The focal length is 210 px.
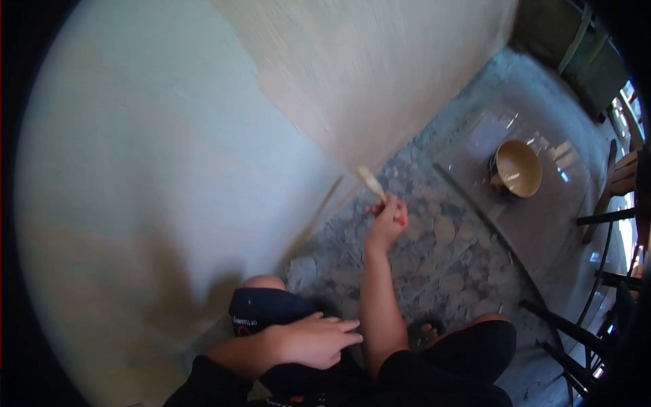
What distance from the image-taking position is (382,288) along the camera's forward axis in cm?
37.0

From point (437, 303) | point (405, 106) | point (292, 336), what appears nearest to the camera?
point (292, 336)

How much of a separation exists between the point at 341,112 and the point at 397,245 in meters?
0.45

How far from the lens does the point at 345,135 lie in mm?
400

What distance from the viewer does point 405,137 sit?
62.6 cm

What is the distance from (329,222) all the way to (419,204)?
303 millimetres

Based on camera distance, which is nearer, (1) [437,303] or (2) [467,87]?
(1) [437,303]

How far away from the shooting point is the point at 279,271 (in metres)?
0.69

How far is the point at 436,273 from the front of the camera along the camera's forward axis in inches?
22.45

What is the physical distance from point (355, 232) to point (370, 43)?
1.790 ft

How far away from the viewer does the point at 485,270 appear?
512 millimetres

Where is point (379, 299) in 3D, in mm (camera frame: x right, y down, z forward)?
(89, 194, 358)

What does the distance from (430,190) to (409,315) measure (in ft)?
1.36

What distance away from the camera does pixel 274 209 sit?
1.358ft

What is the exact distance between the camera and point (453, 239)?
22.48 inches

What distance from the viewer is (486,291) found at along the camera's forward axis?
49.2 centimetres

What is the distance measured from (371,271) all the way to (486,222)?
17.72 inches

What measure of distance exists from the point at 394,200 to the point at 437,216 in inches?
11.06

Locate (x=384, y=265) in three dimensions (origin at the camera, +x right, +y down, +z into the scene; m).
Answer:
(0.099, 0.132, 0.384)

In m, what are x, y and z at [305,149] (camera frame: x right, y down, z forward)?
(-0.047, -0.081, 0.339)

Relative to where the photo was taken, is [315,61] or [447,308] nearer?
[315,61]

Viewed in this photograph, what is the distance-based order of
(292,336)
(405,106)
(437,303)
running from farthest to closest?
(437,303)
(405,106)
(292,336)

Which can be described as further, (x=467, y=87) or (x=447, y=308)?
(x=467, y=87)
